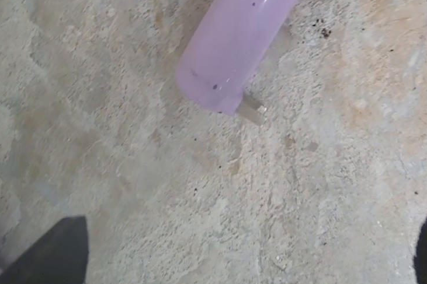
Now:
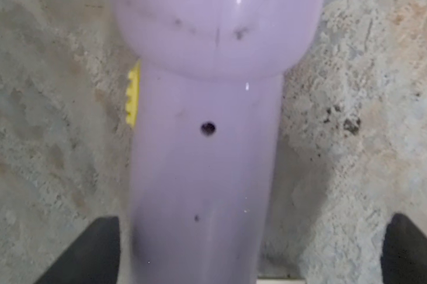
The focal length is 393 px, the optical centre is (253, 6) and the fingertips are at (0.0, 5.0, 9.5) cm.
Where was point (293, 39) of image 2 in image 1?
out of view
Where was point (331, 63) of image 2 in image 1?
out of view
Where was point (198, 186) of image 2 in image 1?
out of view
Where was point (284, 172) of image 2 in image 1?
[280, 43]
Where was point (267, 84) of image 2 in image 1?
out of view
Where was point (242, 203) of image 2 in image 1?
[274, 9]
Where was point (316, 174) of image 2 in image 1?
[297, 52]
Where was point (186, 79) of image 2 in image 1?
out of view
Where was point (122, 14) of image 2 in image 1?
out of view
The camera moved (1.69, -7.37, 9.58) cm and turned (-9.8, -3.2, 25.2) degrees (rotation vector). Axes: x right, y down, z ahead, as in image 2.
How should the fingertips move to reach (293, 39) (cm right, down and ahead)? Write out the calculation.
Match in image 1: out of view, so can't triangulate
Depth ~ 7.8 cm
Right of the camera = (x - centre x) * depth / focal length = (293 - 253) * 7.8 / 393 = 0.8 cm
Down from the camera = (y - centre y) * depth / focal length = (39 - 6) * 7.8 / 393 = 0.7 cm
Offset = (right, down, depth) - fingertips = (0.8, 0.7, 7.8) - (0.0, 5.0, 9.5) = (0.8, -4.3, -1.7) cm
Between the fingers? no
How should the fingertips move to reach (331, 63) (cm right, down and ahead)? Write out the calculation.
Match in image 1: out of view, so can't triangulate
Depth ~ 10.8 cm
Right of the camera = (x - centre x) * depth / focal length = (331 - 253) * 10.8 / 393 = 2.1 cm
Down from the camera = (y - centre y) * depth / focal length = (63 - 6) * 10.8 / 393 = 1.6 cm
Offset = (right, down, depth) - fingertips = (2.1, 1.6, 10.8) - (0.0, 5.0, 9.5) = (2.1, -3.4, 1.3) cm
Between the fingers? no
